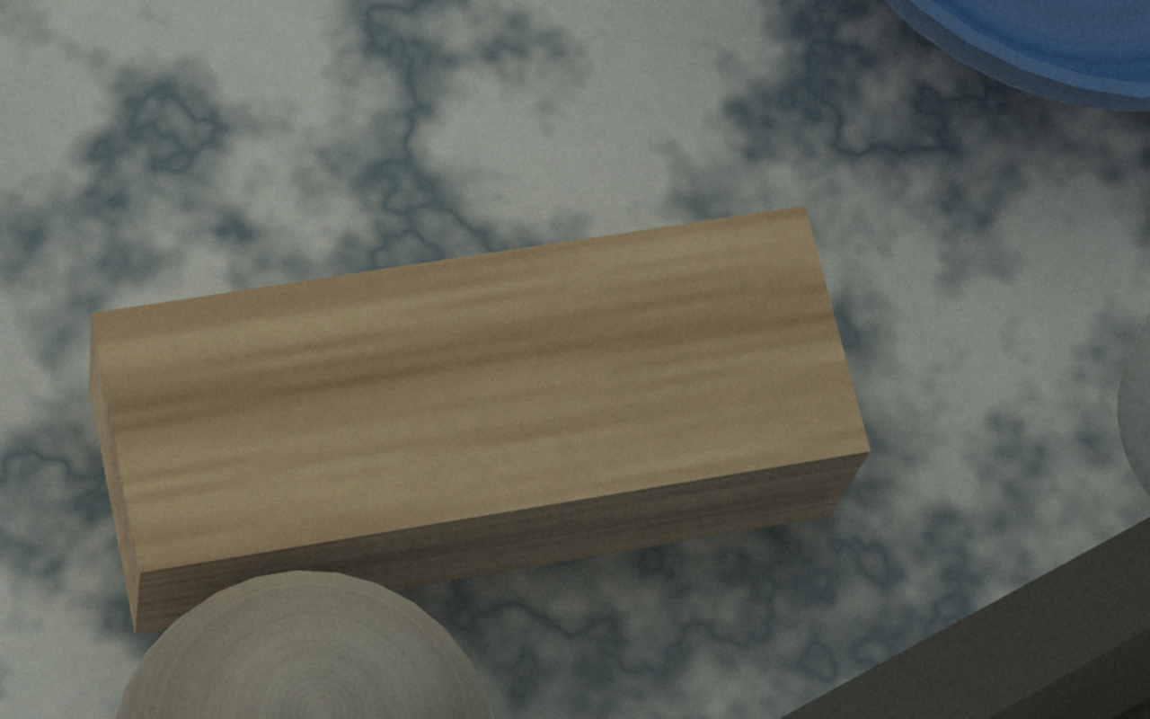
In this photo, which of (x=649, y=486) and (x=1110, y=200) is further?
(x=1110, y=200)

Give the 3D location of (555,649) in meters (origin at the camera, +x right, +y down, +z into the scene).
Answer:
(-0.004, 0.054, 0.653)

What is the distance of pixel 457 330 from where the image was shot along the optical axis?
0.636 meters

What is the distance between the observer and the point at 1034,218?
0.700m

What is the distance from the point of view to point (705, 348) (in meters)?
0.641

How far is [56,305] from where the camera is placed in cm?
66.4

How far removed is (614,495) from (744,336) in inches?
1.56

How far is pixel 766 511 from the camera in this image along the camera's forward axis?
0.658 metres

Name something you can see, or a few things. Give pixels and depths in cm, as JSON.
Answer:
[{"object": "block", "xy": [475, 412], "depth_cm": 63.0}]

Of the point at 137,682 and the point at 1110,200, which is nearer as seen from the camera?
the point at 137,682

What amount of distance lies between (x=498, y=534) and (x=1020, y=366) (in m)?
0.117

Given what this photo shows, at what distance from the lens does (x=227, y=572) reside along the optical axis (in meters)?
0.621

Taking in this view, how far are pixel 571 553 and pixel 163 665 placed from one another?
0.097 meters

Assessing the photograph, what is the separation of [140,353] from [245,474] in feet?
0.096

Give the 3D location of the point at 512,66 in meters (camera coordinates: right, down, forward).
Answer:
(-0.012, -0.058, 0.697)

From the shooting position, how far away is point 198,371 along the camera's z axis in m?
0.626

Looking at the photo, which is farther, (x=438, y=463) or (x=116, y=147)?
(x=116, y=147)

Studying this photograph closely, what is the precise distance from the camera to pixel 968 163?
703 mm
